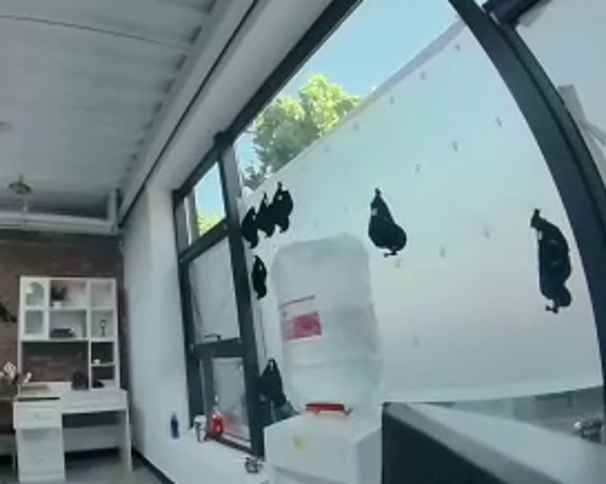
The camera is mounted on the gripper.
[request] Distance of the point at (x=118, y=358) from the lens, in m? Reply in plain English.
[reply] The range from the camera to the point at (x=118, y=358) is 3.046 m.
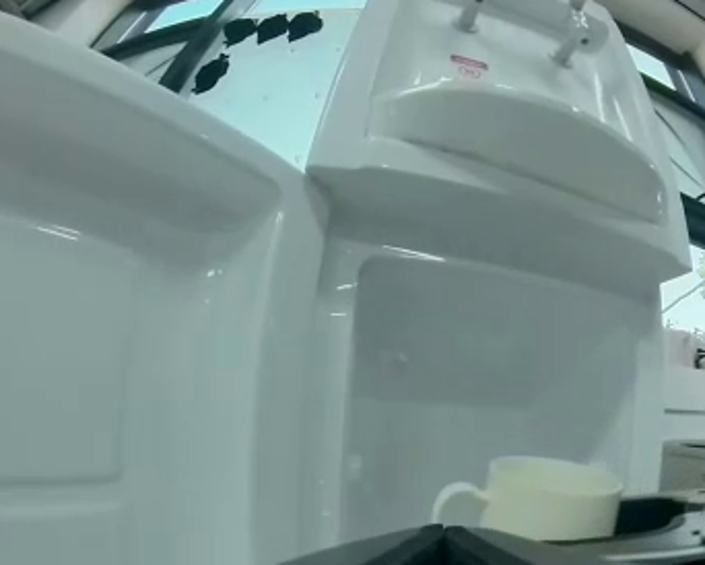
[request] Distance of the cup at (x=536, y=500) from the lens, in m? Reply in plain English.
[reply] The range from the camera to the cup at (x=536, y=500) is 0.104 m.
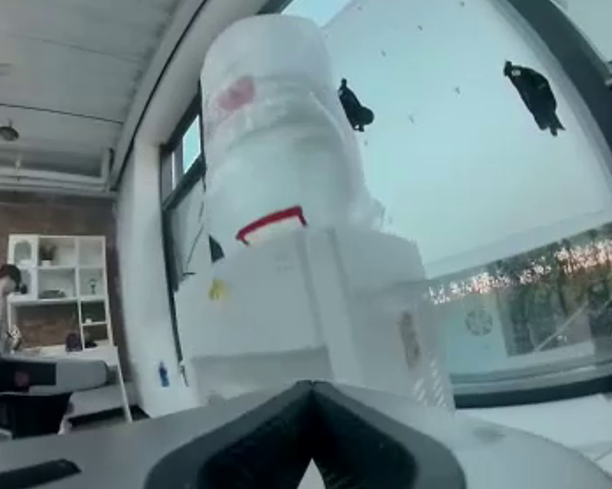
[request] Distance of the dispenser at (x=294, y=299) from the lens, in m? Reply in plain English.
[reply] The range from the camera to the dispenser at (x=294, y=299) is 0.222 m.
